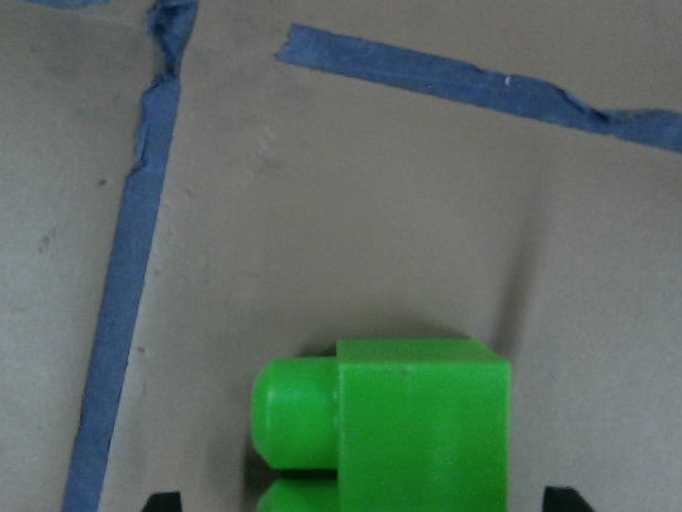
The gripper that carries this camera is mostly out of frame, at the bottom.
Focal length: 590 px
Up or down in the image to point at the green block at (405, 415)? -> Up, toward the green block.
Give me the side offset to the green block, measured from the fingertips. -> From here, 0.3 in to the right.
